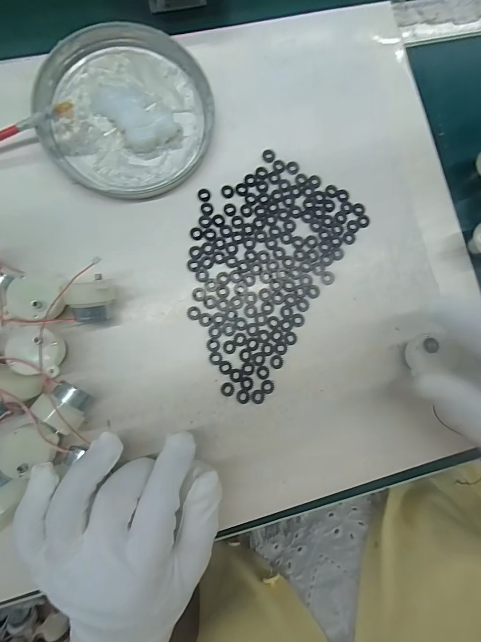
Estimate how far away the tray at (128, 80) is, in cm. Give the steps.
Edge pixels: (30, 110), (215, 112)
Physical span ≈ 14.2 cm
Span in the image = √((215 − 30)² + (112 − 110)²) = 185 px
Focal length ≈ 310 px
Depth = focal length × physical span ÷ span in the image = 310 × 14.2 ÷ 185 = 23.8 cm
